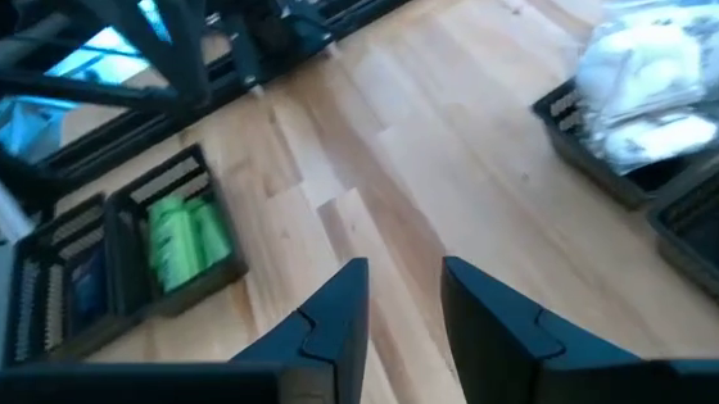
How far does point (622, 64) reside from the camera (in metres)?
0.287

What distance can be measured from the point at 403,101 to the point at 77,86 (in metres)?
0.362

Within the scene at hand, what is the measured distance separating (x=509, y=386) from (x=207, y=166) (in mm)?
405

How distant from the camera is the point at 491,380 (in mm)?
73

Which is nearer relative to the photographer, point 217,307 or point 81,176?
point 217,307

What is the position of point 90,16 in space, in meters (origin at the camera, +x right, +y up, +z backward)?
(-0.116, 0.081, -0.181)

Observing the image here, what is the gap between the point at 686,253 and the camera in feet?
0.791

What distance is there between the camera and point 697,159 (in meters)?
0.262

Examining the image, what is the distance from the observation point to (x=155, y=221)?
0.406m

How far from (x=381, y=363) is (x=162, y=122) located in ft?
1.374

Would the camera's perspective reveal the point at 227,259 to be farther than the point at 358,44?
No

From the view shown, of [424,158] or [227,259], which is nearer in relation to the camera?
[227,259]

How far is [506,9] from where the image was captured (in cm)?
46.4

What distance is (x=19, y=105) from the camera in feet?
7.646

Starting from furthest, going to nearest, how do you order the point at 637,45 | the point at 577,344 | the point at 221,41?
the point at 221,41 → the point at 637,45 → the point at 577,344

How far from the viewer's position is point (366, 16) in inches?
20.71

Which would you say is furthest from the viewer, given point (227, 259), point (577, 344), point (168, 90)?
point (168, 90)

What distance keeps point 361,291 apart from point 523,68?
0.400m

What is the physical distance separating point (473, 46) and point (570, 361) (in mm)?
451

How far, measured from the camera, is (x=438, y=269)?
33.9cm

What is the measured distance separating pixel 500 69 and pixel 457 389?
309 millimetres

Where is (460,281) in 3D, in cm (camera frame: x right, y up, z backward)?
(2.1, -1.7, -8.7)

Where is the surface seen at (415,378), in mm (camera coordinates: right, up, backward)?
(41, -130, -303)
